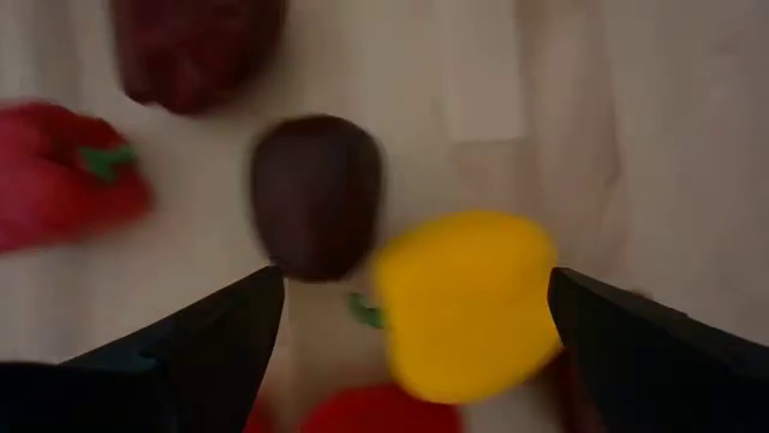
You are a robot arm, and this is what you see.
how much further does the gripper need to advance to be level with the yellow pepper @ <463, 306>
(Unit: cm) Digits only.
3.7

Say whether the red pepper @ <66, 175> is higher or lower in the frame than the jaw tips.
higher

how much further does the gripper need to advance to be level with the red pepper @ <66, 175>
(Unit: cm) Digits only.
7.4

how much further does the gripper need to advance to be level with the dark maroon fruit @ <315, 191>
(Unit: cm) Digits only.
6.6

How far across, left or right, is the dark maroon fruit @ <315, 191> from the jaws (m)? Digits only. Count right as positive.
-0.042

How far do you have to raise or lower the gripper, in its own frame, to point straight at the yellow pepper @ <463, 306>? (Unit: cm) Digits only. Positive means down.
3.0

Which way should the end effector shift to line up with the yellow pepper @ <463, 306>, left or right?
right

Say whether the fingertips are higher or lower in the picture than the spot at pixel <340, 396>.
higher

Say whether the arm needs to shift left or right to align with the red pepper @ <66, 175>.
left

